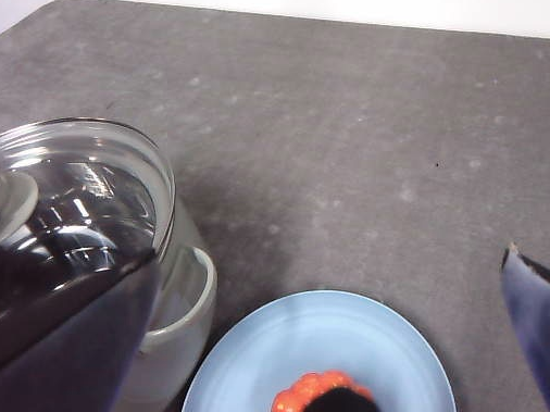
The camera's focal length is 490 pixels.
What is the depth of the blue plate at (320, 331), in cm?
38.1
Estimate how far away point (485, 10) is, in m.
0.717
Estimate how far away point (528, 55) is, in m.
0.681
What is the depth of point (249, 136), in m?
0.615
